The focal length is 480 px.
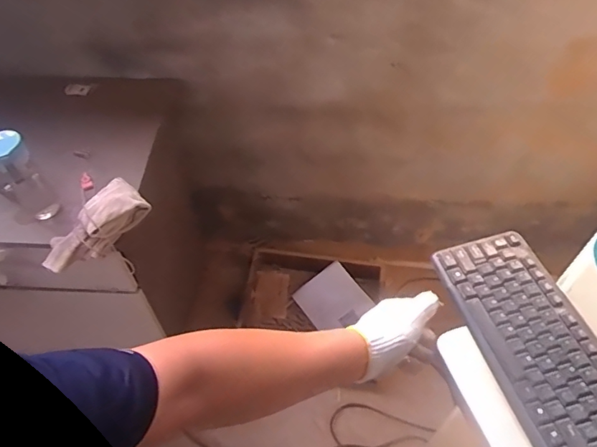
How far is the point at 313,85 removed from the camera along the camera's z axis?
4.364 ft

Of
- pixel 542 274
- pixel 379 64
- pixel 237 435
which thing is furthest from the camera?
pixel 237 435

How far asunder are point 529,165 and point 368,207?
1.656 feet

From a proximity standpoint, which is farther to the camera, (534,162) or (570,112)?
(534,162)

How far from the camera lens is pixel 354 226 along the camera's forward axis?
1.718 metres

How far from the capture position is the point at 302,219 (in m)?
1.700

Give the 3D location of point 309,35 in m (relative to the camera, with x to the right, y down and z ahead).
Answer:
(0.027, -0.478, 1.216)

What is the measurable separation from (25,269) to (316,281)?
38.41 inches

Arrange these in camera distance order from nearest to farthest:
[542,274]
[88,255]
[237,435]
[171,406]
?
1. [171,406]
2. [542,274]
3. [88,255]
4. [237,435]

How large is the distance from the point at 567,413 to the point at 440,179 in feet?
3.676

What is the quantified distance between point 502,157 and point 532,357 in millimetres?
1056

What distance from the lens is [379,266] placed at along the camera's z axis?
1.748m

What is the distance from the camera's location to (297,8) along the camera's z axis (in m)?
1.153

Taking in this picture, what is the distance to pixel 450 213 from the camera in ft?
5.394

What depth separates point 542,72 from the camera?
128.6cm

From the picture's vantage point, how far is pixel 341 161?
1552mm

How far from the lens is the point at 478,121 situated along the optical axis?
143.1cm

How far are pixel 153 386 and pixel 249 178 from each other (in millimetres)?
1254

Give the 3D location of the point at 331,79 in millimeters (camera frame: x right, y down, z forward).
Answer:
(91, -397, 1320)

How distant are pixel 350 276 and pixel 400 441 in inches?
21.99

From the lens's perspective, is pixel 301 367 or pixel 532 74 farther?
pixel 532 74

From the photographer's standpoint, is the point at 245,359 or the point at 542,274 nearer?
the point at 245,359

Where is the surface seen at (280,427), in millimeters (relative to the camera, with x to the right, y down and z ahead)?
(-57, 622, 1455)
